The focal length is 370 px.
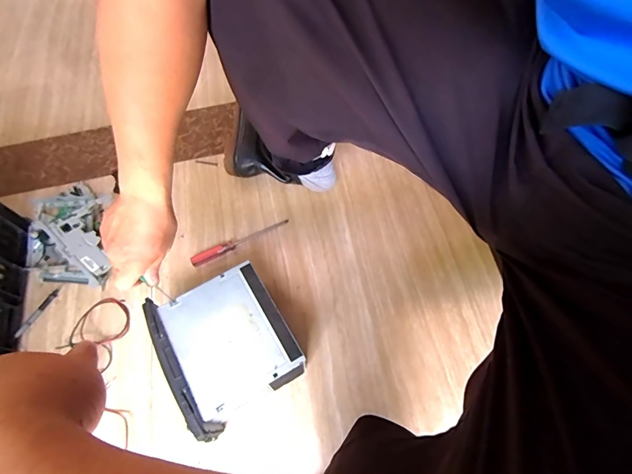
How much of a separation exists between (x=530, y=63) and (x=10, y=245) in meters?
0.859

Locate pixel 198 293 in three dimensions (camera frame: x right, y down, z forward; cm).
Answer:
(-18.0, 8.7, 54.9)

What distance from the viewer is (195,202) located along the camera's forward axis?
0.769 m

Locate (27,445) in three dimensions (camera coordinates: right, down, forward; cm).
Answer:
(-9.1, 6.6, 11.0)

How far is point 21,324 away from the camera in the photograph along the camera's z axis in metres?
0.648

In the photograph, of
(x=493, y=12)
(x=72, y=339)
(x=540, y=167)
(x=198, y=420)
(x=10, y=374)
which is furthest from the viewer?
(x=72, y=339)

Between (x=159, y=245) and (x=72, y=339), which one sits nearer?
(x=159, y=245)

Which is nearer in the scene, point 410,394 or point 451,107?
point 451,107

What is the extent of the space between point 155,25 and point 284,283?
45.2 cm

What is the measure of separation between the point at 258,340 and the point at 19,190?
0.711m

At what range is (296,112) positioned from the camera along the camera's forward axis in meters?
0.416

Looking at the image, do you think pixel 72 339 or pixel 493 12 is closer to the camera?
pixel 493 12

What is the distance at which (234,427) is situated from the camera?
22.41 inches

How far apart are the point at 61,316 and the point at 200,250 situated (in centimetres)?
28.1

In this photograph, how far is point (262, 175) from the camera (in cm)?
77.3

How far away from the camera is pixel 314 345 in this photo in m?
0.622

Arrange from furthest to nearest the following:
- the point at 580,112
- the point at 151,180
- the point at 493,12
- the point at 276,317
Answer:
the point at 276,317 > the point at 151,180 > the point at 493,12 > the point at 580,112

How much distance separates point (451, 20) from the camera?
344mm

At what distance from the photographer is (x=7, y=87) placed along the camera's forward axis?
3.253ft

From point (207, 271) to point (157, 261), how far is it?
0.257 meters

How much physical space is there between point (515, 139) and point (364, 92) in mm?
142

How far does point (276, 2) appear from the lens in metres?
0.332

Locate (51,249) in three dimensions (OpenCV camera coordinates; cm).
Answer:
(-53.1, 2.5, 71.4)
